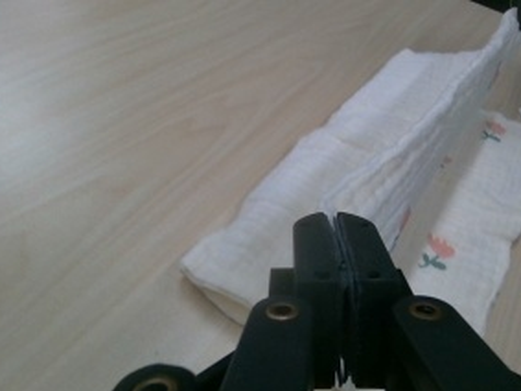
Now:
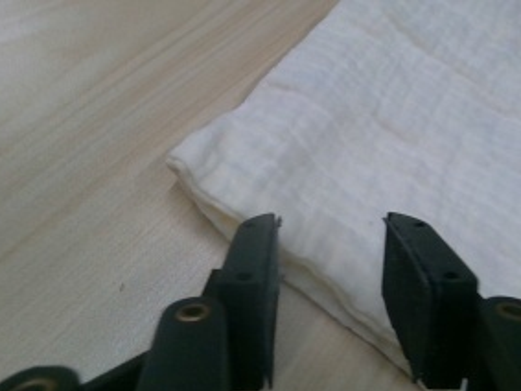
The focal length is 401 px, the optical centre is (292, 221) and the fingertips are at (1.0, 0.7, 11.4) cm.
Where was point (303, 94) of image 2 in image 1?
[276, 206]
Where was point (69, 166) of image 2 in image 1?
[119, 271]
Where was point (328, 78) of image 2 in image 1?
[291, 189]
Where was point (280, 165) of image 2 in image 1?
[250, 251]
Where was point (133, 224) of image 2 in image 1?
[162, 308]
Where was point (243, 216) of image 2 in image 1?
[238, 296]
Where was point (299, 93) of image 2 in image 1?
[273, 205]
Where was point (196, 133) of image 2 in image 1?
[203, 242]
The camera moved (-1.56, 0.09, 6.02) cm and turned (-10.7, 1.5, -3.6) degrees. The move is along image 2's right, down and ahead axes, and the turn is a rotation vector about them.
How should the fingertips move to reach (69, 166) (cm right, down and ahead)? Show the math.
Same point in image 1: (119, 271)
Lens distortion: small
With the camera's turn undone = (119, 271) rotated by (10.7, -1.5, 3.6) degrees = (107, 185)
Parallax in x = 107 - 69 = 38 px
Pixels from centre = 107 - 292 = -185 px
Depth = (focal length × move right - pixels from centre × move ahead) / parallax = (401 × (-1.56) - (-185) × 6.02) / 38 = (-625.56 - (-1113.7)) / 38 = 488.14 / 38 = 12.8 cm
Right of the camera = (x - centre x) × depth / focal length = (69 - 292) × 12.8 / 401 = -7.1 cm
Down from the camera = (y - centre y) × depth / focal length = (166 - 221) × 12.8 / 401 = -1.8 cm
Offset = (right, down, depth) - fingertips = (-7.1, -1.8, 12.8) - (1.0, 0.7, 11.4) = (-8.1, -2.5, 1.4) cm
Is that point where the fingertips would close? no
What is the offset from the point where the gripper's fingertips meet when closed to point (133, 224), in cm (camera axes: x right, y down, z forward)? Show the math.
Same point in image 1: (162, 308)
Lens distortion: small
With the camera's turn undone = (162, 308) rotated by (10.7, -1.5, 3.6) degrees = (150, 224)
Parallax in x = 150 - 133 = 17 px
Pixels from centre = 150 - 292 = -142 px
Depth = (focal length × move right - pixels from centre × move ahead) / parallax = (401 × (-1.56) - (-142) × 6.02) / 17 = (-625.56 - (-854.84)) / 17 = 229.28 / 17 = 13.5 cm
Right of the camera = (x - centre x) × depth / focal length = (133 - 292) × 13.5 / 401 = -5.4 cm
Down from the camera = (y - centre y) × depth / focal length = (224 - 221) × 13.5 / 401 = 0.1 cm
Offset = (right, down, depth) - fingertips = (-5.4, 0.1, 13.5) - (1.0, 0.7, 11.4) = (-6.4, -0.6, 2.1) cm
Is that point where the fingertips would close? no
